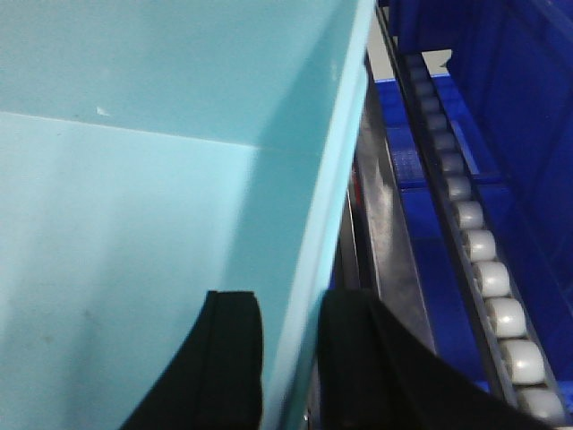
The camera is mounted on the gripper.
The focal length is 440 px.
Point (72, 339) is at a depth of 0.217 meters.
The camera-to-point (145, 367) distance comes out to 0.218 meters.
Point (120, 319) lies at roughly 0.215 meters from the camera.
